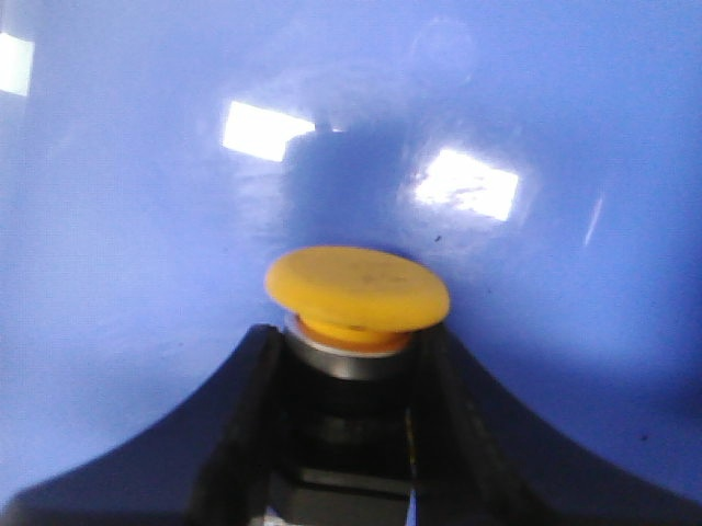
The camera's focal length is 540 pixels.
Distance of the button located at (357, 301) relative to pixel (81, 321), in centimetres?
8.2 cm.
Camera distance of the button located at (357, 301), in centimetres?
10.8 cm.
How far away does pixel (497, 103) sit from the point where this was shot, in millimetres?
132 mm.
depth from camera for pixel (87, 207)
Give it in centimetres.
13.9 cm.
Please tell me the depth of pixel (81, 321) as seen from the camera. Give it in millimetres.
144 mm.
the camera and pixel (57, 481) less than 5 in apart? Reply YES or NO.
YES.
